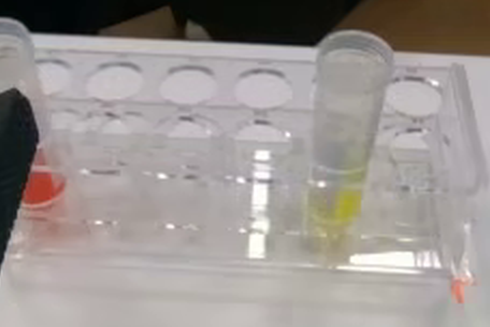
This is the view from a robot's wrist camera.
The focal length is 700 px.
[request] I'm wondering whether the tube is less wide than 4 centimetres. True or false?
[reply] true
